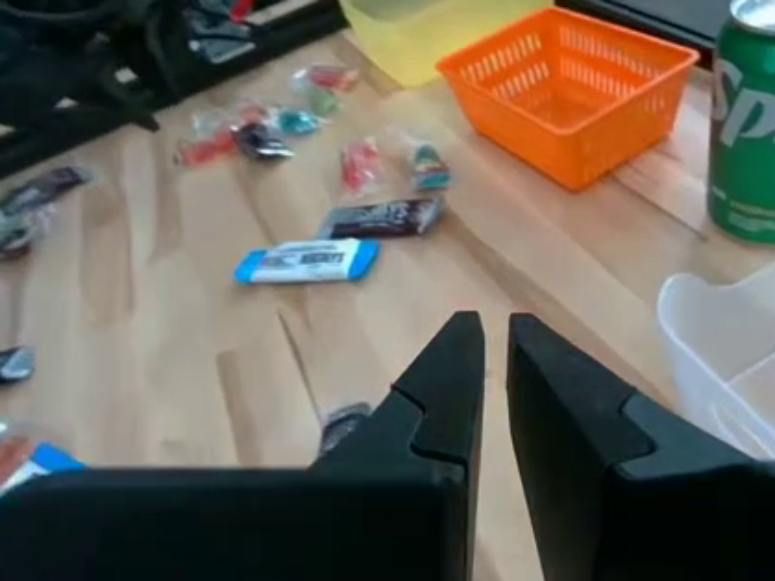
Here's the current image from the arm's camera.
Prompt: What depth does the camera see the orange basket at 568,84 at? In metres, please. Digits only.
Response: 0.464

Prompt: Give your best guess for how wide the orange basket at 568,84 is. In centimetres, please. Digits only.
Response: 16.2

